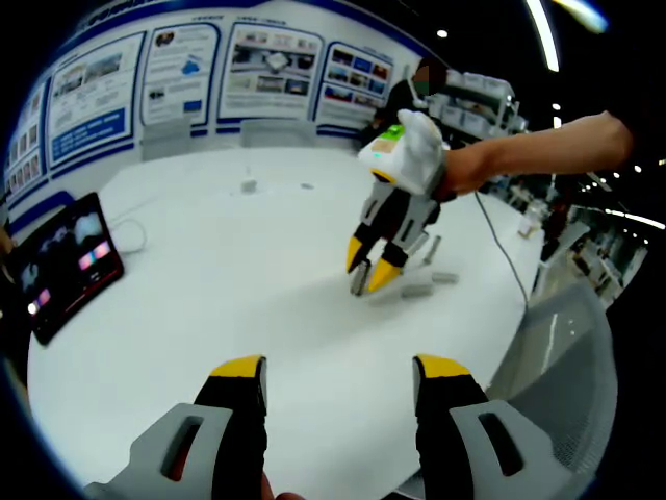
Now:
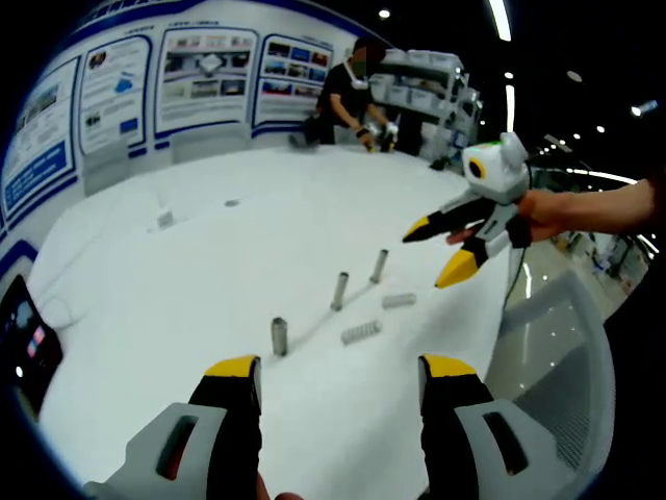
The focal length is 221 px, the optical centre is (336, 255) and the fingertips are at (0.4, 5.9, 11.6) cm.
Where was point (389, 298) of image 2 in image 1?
[438, 274]
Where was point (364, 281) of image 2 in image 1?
[420, 260]
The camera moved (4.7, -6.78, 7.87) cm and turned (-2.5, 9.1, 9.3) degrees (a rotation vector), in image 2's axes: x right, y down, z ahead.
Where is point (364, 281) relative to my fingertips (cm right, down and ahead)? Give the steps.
Match in image 1: (420, 260)
Lens distortion: small
With the camera's turn undone = (420, 260) rotated by (2.5, -9.1, -9.3) degrees = (381, 240)
Shift in y = 240 − 281 = -41 px
Pixels from centre = 240 − 255 = -15 px
Depth = (focal length × move down − pixels from centre × move ahead) / shift = (221 × (-6.78) − (-15) × 7.87) / (-41) = (-1498.38 − (-118.05)) / (-41) = -1380.33 / (-41) = 33.7 cm
Right of the camera ≈ 4.4 cm
Down from the camera ≈ 4.1 cm
From the fingertips = (right, down, depth) − fingertips = (4.4, 4.1, 33.7) − (0.4, 5.9, 11.6) = (4.0, -1.8, 22.1) cm
If I closed now, would that point be between the fingertips? no
